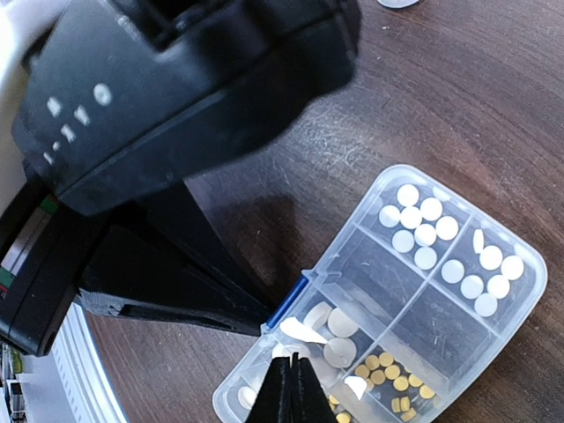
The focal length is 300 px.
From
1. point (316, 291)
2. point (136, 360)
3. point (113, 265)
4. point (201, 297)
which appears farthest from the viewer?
point (136, 360)

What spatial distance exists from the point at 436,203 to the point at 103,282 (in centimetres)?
10.8

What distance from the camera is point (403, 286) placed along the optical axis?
0.320 feet

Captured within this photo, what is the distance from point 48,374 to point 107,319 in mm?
238

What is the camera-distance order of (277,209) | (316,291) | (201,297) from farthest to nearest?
(277,209), (316,291), (201,297)

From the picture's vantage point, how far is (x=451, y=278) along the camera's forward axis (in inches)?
3.51

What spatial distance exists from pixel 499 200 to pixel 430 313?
4.8 cm

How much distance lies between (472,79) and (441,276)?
0.268 ft

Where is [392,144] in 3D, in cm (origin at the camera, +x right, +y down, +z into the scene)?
(4.3, -2.7, 11.5)

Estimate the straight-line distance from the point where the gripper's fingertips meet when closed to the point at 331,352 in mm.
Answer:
19

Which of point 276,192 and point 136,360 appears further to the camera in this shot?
point 136,360

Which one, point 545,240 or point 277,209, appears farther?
point 277,209

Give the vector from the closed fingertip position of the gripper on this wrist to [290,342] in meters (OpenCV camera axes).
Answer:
(0.000, -0.002, 0.018)

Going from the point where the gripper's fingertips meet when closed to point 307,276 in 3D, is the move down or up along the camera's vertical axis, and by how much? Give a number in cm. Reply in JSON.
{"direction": "up", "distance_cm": 3.0}

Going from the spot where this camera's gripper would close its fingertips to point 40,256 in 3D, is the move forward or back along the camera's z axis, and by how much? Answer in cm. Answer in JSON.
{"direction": "back", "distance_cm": 3.5}

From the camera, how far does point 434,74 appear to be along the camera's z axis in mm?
110

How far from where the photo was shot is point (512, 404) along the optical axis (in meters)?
0.069

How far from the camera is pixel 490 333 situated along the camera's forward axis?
0.252ft

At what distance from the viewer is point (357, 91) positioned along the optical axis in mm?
128

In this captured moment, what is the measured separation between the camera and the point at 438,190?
0.325ft

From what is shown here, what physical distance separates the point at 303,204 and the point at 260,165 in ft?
0.108

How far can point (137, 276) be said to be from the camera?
7.5 centimetres

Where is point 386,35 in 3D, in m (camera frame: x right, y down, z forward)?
(0.049, -0.086, 0.125)

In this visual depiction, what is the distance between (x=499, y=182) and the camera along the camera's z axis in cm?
9.0

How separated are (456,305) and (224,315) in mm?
79

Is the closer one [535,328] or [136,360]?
[535,328]

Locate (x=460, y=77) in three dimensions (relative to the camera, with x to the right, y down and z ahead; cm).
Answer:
(7.4, -5.5, 10.3)
